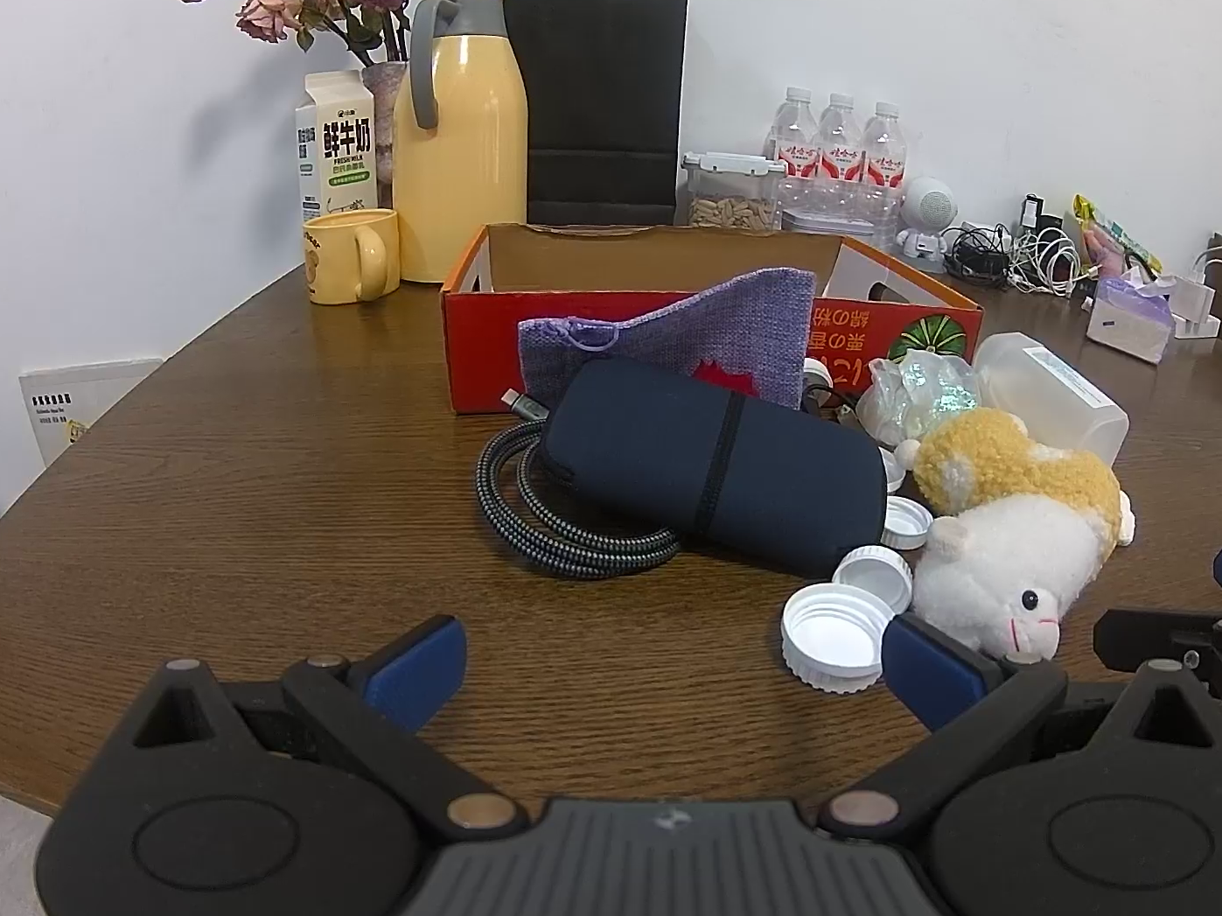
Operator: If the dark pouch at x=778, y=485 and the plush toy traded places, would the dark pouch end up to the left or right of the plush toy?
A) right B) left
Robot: A
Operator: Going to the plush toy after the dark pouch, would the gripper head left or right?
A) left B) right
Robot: B
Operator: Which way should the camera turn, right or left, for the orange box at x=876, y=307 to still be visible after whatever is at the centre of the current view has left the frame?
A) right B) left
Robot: A
